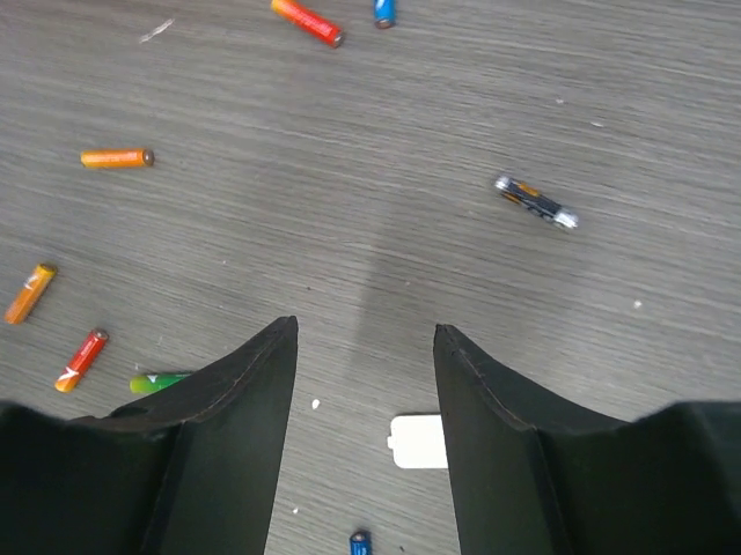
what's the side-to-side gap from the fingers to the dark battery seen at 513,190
About 7.1 centimeters to the right, I think.
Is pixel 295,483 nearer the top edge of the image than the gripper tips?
No.
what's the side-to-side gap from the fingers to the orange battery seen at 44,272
About 19.7 centimeters to the left, I think.
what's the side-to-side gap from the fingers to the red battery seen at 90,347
About 16.5 centimeters to the left, I think.
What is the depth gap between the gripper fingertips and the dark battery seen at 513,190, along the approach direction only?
Looks like 9.2 centimeters.
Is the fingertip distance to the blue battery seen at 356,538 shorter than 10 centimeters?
No
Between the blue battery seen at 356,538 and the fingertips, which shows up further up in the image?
The fingertips are further up in the image.
